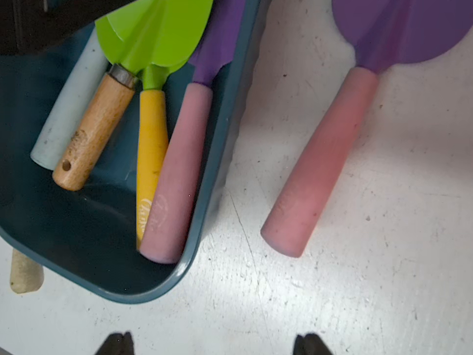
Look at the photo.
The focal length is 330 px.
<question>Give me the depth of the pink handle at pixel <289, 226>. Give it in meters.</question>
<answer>About 0.177 m</answer>
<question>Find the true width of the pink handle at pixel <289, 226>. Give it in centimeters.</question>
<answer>About 2.3 cm</answer>
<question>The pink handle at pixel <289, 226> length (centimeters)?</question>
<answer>About 10.5 cm</answer>
